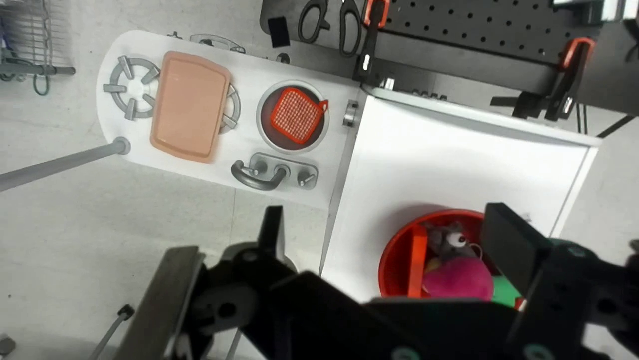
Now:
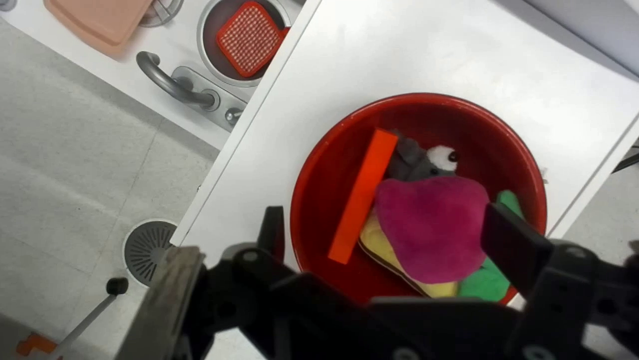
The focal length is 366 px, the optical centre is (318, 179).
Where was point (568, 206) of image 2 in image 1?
[551, 231]
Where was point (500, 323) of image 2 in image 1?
on the gripper
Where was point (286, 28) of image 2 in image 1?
[321, 102]
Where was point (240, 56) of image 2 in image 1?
[292, 129]
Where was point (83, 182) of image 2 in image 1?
[194, 237]
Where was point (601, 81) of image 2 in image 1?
[549, 152]
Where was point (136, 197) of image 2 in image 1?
[236, 237]
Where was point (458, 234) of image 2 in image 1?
[472, 293]
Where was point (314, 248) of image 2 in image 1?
hidden
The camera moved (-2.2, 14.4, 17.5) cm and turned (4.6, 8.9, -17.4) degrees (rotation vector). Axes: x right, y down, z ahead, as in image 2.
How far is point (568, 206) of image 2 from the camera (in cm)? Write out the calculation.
Match in image 1: (551, 231)
Lens distortion: small
Corrected for the turn = (551, 231) rotated by (-4.6, -8.9, 17.4) degrees = (454, 312)
Shift in x = 454 - 568 = -114 px
Pixels from centre = 454 - 318 = 136 px
Depth = (focal length * move right - pixels from centre * move ahead) / shift = (366 * (-2.2) - 136 * 17.5) / (-114) = (-805.2 - 2380) / (-114) = -3185.2 / (-114) = 27.9 cm
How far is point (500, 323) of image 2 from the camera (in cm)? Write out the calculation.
Match in image 1: it moves with the camera, so can't triangulate
Estimated depth: about 8.8 cm
